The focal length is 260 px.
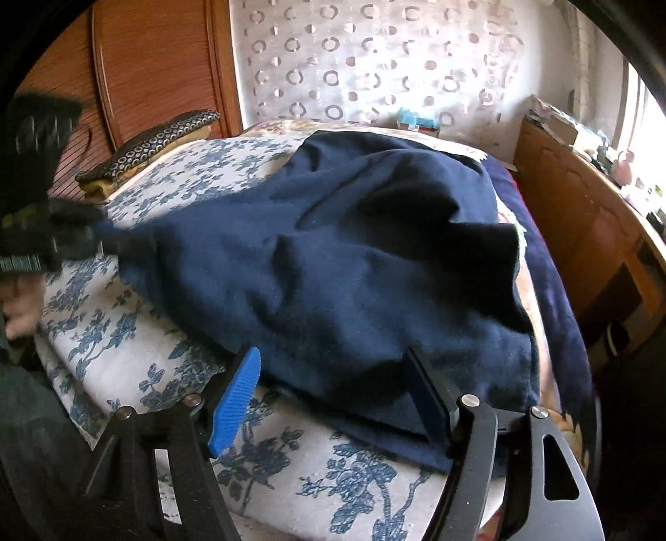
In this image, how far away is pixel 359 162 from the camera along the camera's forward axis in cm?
24.1

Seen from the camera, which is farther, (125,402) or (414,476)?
(125,402)

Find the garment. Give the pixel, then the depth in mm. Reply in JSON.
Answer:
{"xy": [354, 250], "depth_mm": 181}

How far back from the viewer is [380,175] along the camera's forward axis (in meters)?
0.22

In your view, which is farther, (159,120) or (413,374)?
(159,120)

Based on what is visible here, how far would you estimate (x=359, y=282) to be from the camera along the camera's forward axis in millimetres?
162

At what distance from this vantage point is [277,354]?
0.447ft

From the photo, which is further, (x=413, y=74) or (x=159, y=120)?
(x=413, y=74)

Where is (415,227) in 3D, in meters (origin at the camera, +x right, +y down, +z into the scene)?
(0.066, -0.047, 0.198)

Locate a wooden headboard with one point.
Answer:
[158, 63]

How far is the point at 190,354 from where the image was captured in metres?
0.15

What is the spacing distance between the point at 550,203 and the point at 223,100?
1.95 meters

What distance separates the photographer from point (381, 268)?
172 mm

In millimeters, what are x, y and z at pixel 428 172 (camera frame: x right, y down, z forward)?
(85, -100, 204)

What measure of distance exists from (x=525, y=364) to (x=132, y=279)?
10.63 inches

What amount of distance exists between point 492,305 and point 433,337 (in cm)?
5.4

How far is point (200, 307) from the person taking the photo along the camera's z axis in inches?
5.75

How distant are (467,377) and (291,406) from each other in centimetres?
9.6

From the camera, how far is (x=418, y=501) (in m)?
0.09

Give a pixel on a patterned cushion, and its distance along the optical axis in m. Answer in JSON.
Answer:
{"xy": [158, 137], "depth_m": 0.346}
